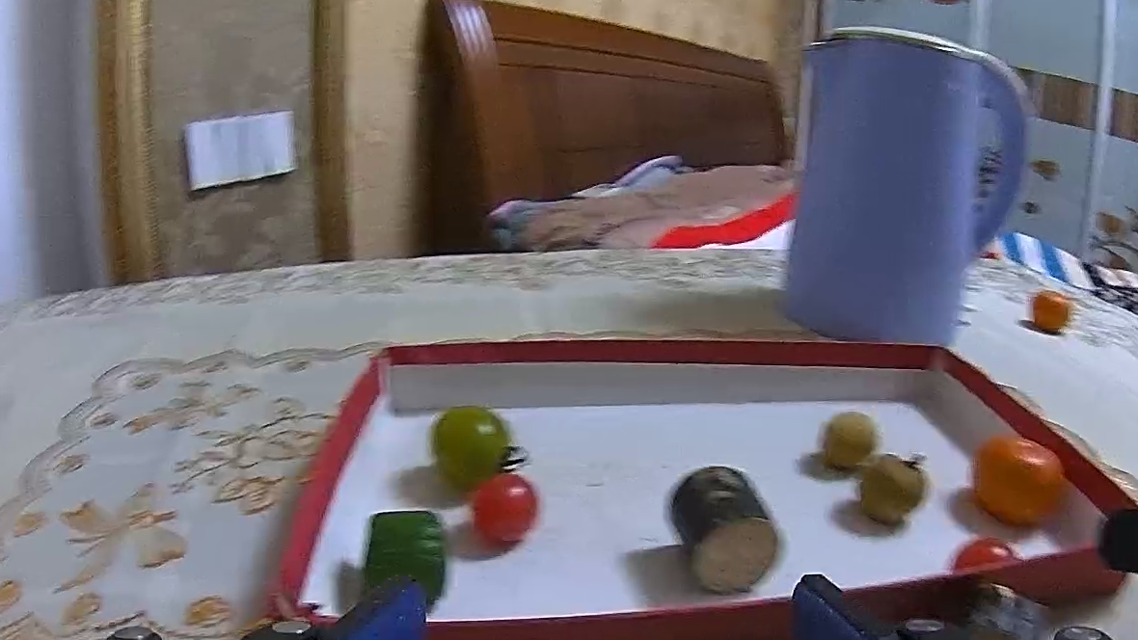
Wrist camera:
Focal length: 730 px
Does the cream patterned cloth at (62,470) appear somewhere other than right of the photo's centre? yes
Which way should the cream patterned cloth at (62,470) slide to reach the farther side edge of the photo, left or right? right
